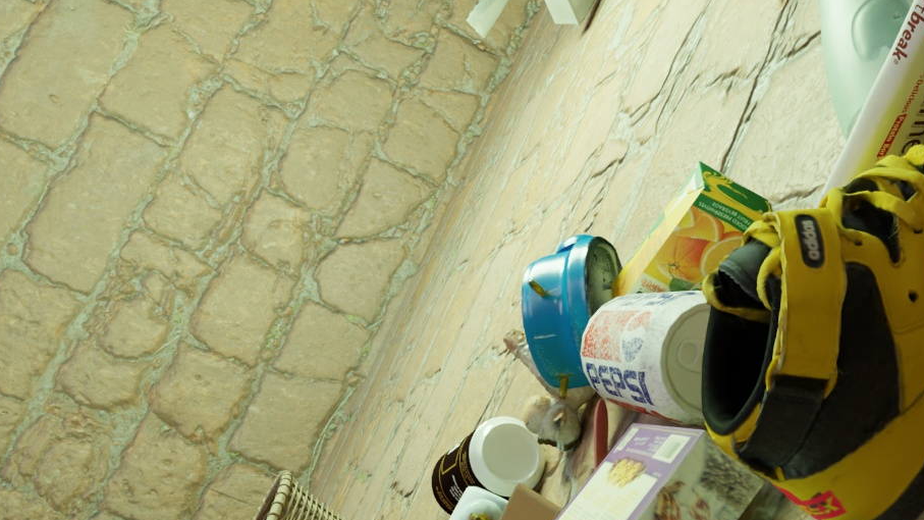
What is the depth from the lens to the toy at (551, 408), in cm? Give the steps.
Opposite edges: (502, 338), (585, 405)
Real size parallel to the image plane ≈ 9.2 cm
Size in the image = √((585 - 502)² + (405 - 338)²) = 107 px
Focal length ≈ 930 px
Distance from the camera = focal length · real size / size in the image = 930 · 9.2 / 107 = 80.0 cm
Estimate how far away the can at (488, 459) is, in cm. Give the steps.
Opposite edges: (431, 482), (541, 452)
Real size parallel to the image plane ≈ 10.5 cm
Size in the image = √((541 - 431)² + (482 - 452)²) = 114 px
Distance from the camera = focal length · real size / size in the image = 930 · 10.5 / 114 = 85.7 cm
